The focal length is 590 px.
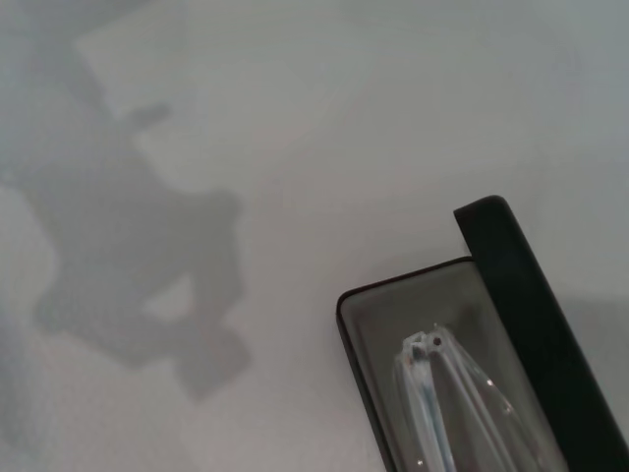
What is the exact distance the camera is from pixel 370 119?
11.68 inches

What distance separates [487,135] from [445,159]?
0.027 metres

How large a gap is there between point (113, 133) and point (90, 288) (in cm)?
7.9

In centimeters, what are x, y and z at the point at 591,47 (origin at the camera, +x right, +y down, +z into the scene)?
(14.5, -10.2, 32.4)

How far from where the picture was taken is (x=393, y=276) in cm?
26.1

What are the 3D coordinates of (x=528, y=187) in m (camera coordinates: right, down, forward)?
(0.098, -0.024, 0.284)

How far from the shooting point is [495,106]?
0.995ft

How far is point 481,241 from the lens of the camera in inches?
7.48

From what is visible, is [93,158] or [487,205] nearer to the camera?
[487,205]

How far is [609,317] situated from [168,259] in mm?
193

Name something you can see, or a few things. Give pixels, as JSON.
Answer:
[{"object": "folded clear temple", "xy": [443, 393]}, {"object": "case", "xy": [472, 324]}]

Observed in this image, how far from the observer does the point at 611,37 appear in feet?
1.074

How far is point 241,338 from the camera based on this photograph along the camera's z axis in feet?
0.810

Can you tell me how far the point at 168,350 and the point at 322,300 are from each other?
0.067 m

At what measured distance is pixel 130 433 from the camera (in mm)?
231

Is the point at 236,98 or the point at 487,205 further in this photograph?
the point at 236,98

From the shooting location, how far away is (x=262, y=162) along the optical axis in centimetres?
28.3
